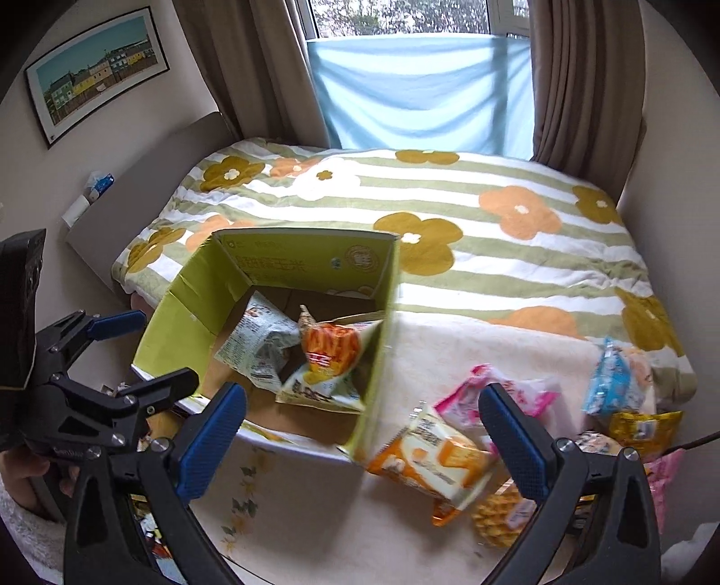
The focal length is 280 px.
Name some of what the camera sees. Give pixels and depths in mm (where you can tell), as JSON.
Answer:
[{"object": "curtained window", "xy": [419, 86]}, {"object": "striped floral blanket", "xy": [495, 252], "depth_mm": 683}, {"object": "pink bag", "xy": [473, 394]}, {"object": "waffle pack", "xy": [500, 518], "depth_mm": 199}, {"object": "pale printed bag", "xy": [257, 347], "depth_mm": 330}, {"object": "orange-white bag", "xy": [432, 464], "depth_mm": 234}]

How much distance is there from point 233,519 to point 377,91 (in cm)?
161.6

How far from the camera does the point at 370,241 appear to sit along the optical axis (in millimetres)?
334

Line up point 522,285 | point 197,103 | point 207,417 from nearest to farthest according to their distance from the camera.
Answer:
point 207,417
point 522,285
point 197,103

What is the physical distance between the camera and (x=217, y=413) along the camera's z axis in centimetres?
8.8

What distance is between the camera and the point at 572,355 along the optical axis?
0.308 metres

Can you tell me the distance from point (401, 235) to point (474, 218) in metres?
0.242

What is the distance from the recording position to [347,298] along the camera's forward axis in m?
0.426

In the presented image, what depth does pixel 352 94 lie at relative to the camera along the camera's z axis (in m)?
1.123

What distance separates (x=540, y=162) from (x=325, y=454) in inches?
54.40

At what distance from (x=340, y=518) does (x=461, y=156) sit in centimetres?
119.2

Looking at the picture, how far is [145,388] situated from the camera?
10.7 centimetres

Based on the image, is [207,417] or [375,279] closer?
[207,417]

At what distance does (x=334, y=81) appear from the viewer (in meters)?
1.075

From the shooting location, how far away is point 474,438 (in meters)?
0.257

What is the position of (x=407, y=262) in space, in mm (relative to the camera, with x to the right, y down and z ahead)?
(123, -116, 702)

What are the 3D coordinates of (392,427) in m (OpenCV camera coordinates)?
(0.039, 0.145, 0.310)

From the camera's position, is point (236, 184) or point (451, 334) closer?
point (451, 334)
